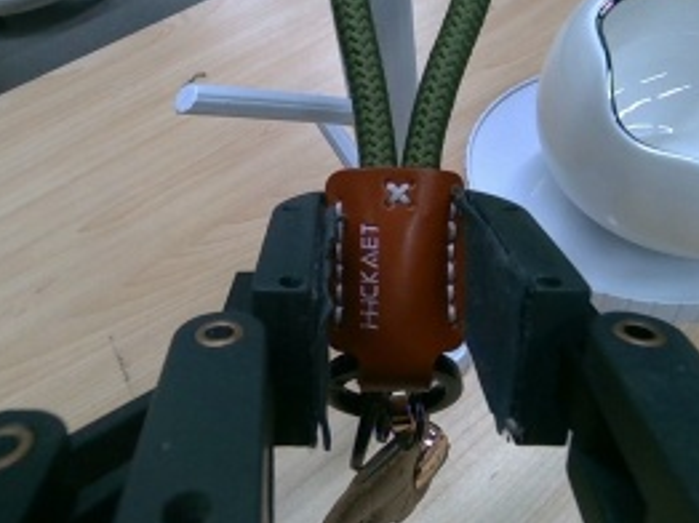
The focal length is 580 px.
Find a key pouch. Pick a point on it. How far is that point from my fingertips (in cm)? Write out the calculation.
Where the fingertips would meet: pixel (385, 246), depth ≈ 11.4 cm
Key pouch: pixel (396, 281), depth ≈ 8.8 cm
Ahead = object depth − fingertip depth = 8.8 − 11.4 = -2.6 cm
Right of the fingertips ≈ -0.1 cm
Down from the fingertips ≈ 0.4 cm
Distance = √(ahead² + right² + down²) = √((-2.6)² + (-0.1)² + 0.4²) = 2.6 cm
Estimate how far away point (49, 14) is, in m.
1.815
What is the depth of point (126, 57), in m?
0.446
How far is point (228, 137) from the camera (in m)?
0.368
